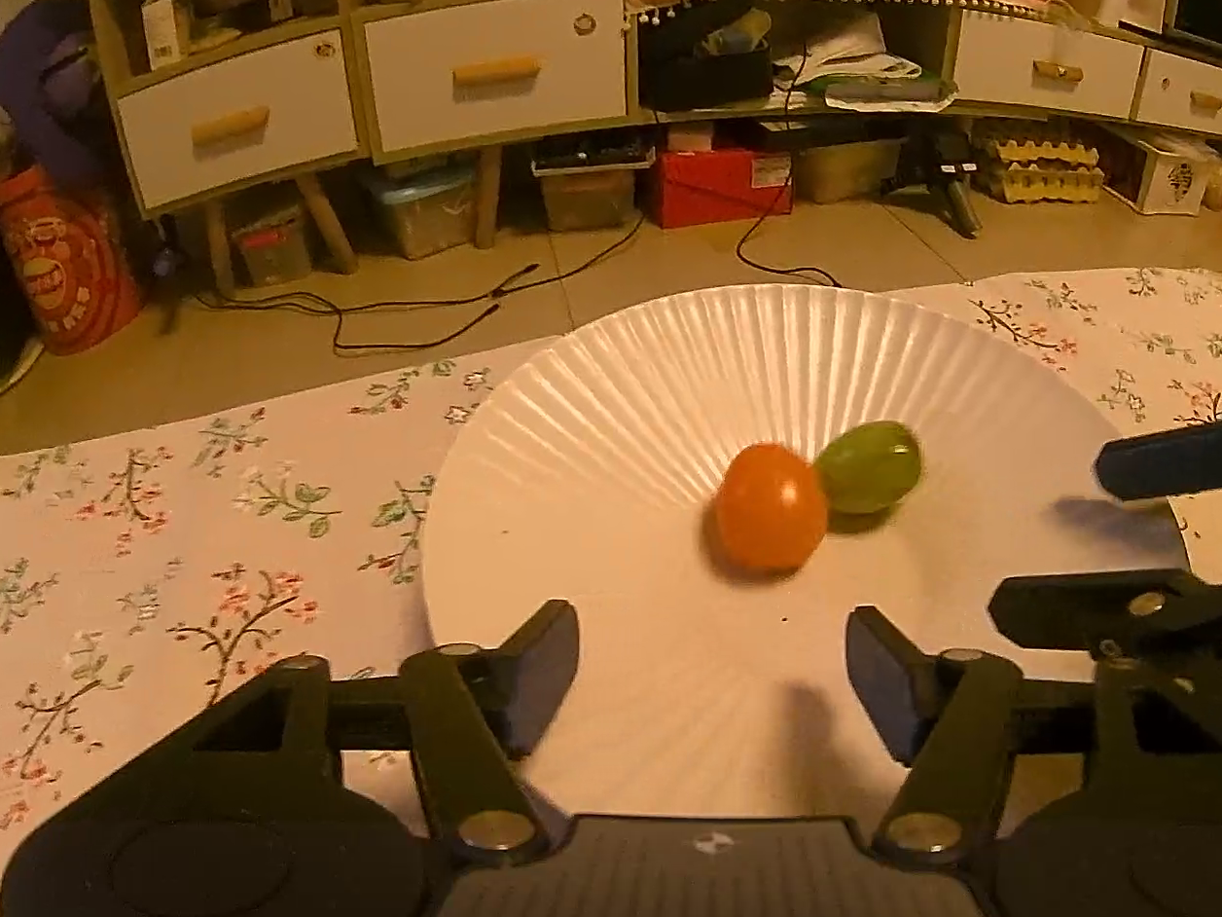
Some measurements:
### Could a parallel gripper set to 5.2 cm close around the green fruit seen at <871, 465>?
yep

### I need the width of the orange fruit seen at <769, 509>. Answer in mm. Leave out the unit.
33

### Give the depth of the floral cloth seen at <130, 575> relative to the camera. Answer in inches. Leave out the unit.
7.8

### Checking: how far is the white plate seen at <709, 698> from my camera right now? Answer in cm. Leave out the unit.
17.3

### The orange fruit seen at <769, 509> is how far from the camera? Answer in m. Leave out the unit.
0.203

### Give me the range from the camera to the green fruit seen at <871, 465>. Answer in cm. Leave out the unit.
21.1

